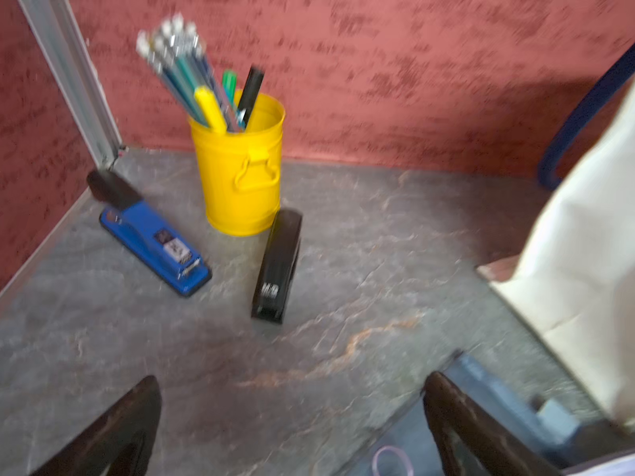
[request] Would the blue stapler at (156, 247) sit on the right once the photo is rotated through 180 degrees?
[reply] yes
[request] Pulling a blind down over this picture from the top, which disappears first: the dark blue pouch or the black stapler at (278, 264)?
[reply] the black stapler
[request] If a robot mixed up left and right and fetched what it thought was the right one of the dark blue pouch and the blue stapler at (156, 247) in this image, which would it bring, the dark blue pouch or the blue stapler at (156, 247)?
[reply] the blue stapler
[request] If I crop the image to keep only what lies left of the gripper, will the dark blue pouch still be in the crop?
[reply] no
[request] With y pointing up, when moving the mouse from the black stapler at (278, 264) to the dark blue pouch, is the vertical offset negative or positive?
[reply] negative
